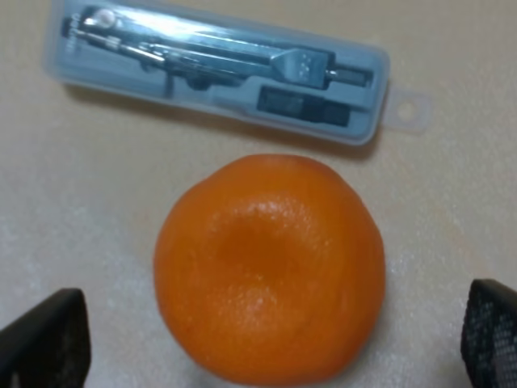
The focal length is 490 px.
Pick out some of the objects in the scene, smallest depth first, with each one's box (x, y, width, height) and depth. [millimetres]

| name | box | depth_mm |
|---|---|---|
| orange fruit | [154, 155, 231, 231] | 137 |
| clear plastic compass case | [45, 0, 344, 146] | 178 |

